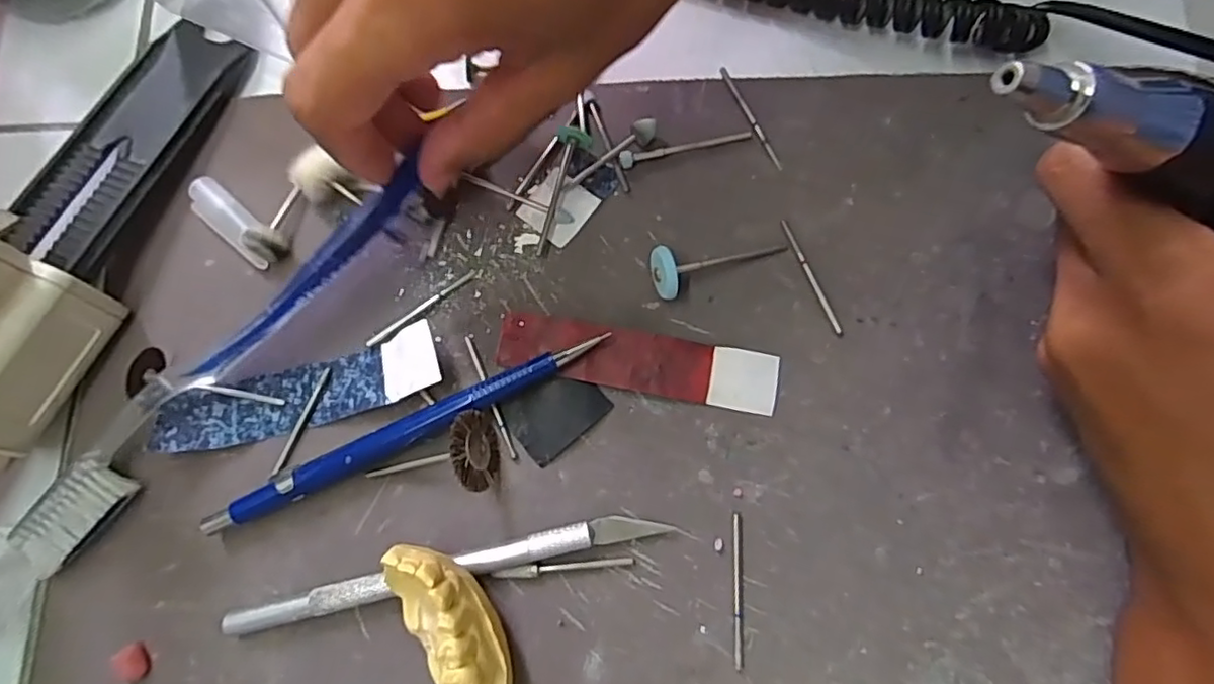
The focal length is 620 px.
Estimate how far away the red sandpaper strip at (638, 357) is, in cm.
20.6
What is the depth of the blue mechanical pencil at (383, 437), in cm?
20.1
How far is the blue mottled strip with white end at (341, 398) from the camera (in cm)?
20.5
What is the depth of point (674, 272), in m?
0.206
